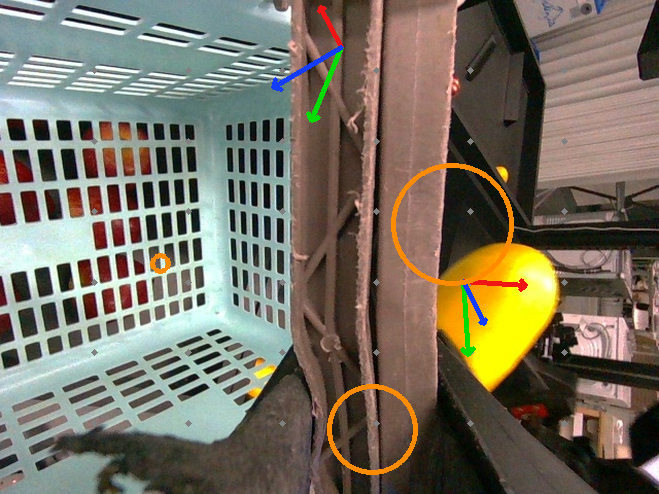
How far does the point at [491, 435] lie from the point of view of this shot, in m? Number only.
0.063

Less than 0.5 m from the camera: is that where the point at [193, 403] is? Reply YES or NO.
YES.

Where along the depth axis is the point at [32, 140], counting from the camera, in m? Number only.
0.280

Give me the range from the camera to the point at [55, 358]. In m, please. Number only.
0.310

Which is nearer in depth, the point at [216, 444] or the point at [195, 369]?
point at [216, 444]

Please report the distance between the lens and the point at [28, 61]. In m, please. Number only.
0.208

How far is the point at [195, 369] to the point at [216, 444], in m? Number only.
0.291

